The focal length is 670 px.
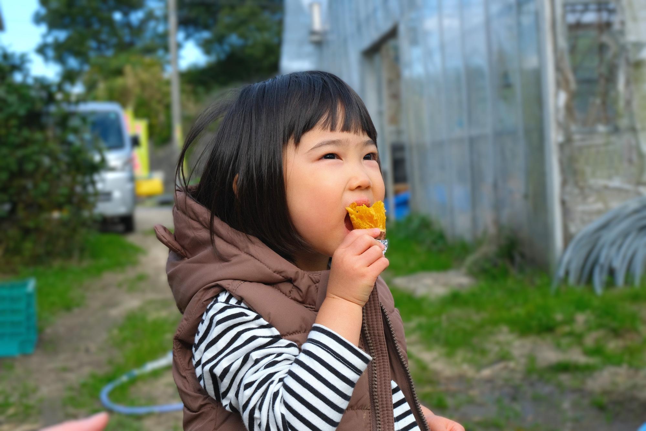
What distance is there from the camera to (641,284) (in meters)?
4.76

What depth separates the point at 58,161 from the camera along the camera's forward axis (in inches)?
290

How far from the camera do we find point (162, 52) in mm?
33938

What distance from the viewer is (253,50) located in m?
28.3

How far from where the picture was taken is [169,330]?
5129 millimetres

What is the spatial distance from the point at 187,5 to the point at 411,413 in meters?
32.4

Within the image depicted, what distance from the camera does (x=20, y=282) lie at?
483 centimetres

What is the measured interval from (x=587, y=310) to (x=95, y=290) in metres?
4.74

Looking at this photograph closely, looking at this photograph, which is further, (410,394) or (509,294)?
(509,294)

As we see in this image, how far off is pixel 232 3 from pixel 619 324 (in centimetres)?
2778

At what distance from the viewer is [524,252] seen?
5832 mm

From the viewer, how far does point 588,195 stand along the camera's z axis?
5.21m

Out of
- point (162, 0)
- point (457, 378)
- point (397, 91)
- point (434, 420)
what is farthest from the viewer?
point (162, 0)

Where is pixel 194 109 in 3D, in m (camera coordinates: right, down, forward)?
(-5.59, -4.59, 28.95)

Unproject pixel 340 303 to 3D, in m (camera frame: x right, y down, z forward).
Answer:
(0.03, 0.17, 1.31)

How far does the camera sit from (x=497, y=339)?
14.1ft

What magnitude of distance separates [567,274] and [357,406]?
165 inches

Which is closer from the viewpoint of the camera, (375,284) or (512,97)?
(375,284)

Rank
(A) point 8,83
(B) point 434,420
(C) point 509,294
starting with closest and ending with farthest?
(B) point 434,420
(C) point 509,294
(A) point 8,83

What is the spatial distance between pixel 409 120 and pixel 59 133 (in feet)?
14.4

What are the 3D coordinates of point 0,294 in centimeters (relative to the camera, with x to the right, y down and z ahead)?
(-222, 54, 459)

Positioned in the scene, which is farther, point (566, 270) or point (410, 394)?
point (566, 270)

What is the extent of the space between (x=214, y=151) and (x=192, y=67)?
102 ft
